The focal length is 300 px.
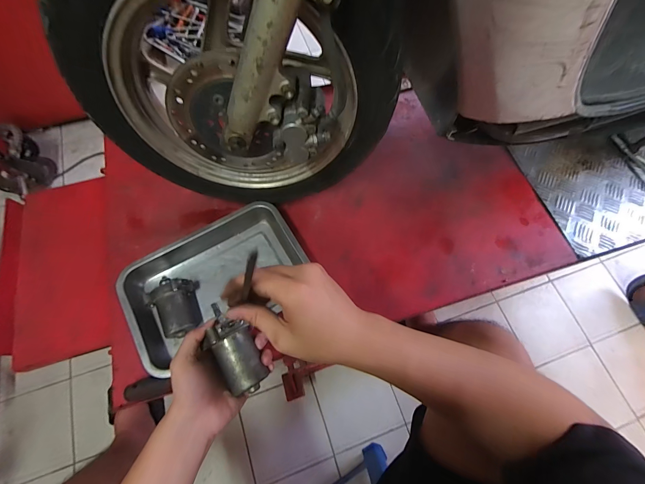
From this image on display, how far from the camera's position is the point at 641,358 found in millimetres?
841

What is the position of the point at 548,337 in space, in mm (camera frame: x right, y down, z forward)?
(658, 278, 867)

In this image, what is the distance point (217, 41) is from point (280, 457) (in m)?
0.877

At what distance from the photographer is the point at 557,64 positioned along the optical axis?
248 mm

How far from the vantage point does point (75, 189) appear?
2.155ft

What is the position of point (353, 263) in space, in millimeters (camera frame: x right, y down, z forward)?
(62, 43, 593)

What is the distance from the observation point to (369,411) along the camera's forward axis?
0.780m

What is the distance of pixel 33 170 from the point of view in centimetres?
100.4

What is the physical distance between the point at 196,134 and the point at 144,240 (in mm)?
279

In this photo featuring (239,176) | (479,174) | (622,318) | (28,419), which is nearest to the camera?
(239,176)

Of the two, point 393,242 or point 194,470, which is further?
point 393,242

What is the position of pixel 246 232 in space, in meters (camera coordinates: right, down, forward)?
(-0.153, -0.020, 0.603)

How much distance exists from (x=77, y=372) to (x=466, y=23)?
1080mm

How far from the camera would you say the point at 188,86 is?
0.372 meters

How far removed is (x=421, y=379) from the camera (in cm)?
27.1

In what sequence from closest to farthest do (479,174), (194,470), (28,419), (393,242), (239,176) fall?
(194,470) → (239,176) → (393,242) → (479,174) → (28,419)

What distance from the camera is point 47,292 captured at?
21.51 inches

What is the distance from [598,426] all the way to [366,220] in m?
0.447

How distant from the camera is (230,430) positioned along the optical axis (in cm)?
74.2

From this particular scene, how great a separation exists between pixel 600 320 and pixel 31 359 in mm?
1386

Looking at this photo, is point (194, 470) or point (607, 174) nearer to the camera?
point (194, 470)

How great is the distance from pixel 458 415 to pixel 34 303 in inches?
27.21

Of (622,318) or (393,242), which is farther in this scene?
(622,318)
